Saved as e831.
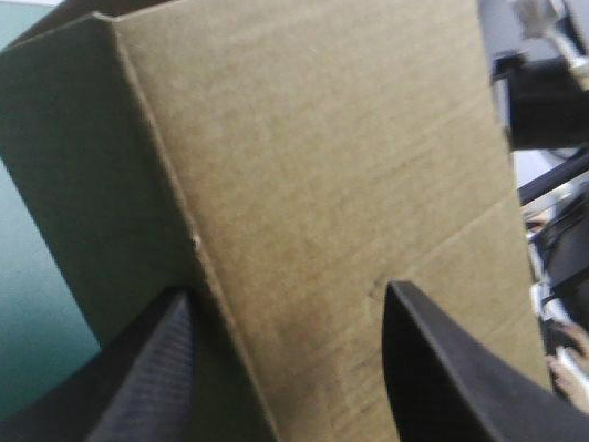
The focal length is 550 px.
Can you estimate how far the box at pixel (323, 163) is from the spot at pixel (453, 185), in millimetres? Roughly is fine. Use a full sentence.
The actual distance between the spot at pixel (453, 185) and the box at pixel (323, 163) is close to 51 millimeters.
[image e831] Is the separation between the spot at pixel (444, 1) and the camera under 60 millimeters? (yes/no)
No
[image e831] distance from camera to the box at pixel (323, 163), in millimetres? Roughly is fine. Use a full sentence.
The box at pixel (323, 163) sits 127 millimeters from the camera.
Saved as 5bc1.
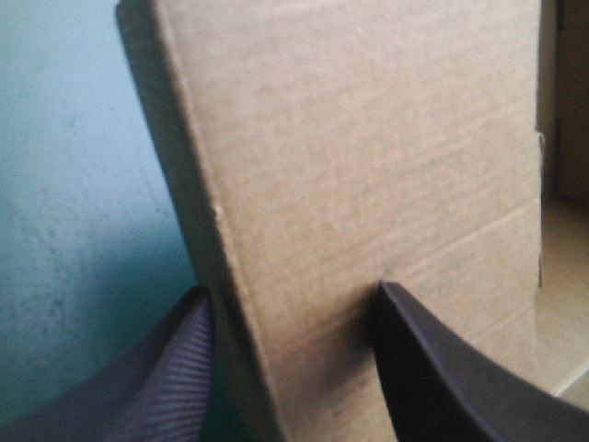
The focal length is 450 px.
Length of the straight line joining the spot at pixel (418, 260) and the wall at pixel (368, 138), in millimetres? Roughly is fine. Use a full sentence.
The actual distance between the spot at pixel (418, 260) and the wall at pixel (368, 138) is close to 39 millimeters.
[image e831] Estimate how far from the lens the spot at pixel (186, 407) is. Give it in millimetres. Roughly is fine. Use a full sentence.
The spot at pixel (186, 407) is at a depth of 112 millimeters.
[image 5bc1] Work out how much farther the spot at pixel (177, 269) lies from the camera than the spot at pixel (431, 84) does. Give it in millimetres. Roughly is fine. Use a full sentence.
With the spot at pixel (431, 84) set to zero depth, the spot at pixel (177, 269) sits at 263 millimeters.
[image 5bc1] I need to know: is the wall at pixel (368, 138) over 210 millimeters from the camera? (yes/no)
No
